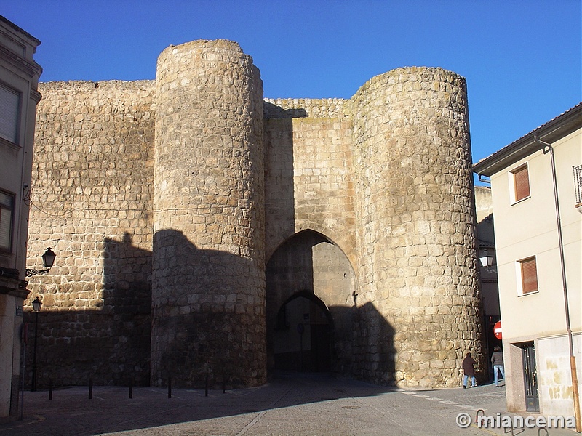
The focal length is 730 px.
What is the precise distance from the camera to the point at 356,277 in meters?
21.0

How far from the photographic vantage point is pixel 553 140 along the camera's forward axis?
11867 millimetres

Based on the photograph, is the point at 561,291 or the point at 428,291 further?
the point at 428,291

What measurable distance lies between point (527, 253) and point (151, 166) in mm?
12065

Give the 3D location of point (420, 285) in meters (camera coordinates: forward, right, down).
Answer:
(18.34, 3.25, 1.70)

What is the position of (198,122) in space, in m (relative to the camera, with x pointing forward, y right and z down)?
(19.38, -2.43, -2.53)

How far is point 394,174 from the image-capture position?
19172mm

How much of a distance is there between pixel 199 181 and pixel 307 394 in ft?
20.8

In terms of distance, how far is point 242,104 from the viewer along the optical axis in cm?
1977

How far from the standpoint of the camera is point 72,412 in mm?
12375

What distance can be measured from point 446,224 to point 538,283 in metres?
6.60

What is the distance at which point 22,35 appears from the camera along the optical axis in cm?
1257

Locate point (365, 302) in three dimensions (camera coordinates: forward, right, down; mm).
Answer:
(20000, 2036, 2314)

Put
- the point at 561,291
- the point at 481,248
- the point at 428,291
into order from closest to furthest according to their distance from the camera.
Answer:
the point at 561,291
the point at 428,291
the point at 481,248

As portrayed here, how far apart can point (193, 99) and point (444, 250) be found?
7.67 metres

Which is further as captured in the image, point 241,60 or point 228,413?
point 241,60

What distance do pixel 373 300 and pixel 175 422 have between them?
9508 mm

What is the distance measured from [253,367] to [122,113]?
28.0 ft

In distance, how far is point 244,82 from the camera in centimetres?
1995

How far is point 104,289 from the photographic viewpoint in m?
20.5

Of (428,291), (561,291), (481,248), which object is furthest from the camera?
(481,248)

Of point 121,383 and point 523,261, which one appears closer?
point 523,261

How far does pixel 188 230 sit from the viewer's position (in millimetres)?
18828
